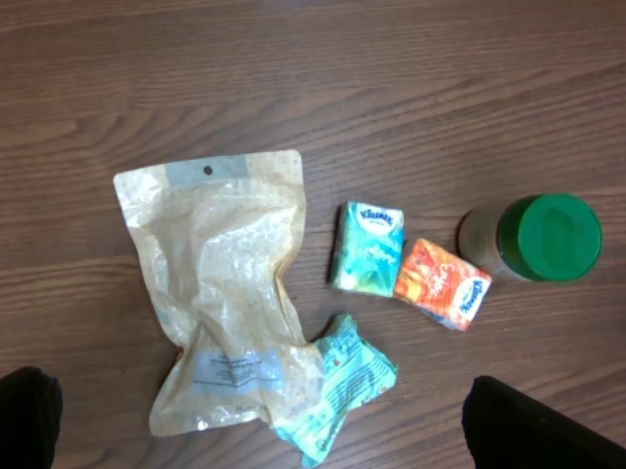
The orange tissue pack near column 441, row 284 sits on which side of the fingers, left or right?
right
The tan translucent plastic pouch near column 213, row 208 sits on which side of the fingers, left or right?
left
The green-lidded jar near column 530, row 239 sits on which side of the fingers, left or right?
right
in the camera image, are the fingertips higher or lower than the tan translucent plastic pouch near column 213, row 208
Lower
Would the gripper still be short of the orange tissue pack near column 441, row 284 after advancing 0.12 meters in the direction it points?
Yes
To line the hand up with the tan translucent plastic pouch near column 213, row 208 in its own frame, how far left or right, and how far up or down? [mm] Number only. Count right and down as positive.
(-35, 55)
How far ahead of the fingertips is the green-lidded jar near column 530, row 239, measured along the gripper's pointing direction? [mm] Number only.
212
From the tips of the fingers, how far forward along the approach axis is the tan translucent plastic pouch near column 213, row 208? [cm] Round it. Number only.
25
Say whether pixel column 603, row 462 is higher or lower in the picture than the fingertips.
Lower
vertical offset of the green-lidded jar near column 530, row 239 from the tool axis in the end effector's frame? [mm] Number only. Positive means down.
65
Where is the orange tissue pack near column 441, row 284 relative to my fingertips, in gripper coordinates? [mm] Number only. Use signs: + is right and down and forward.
(157, 124, 246)
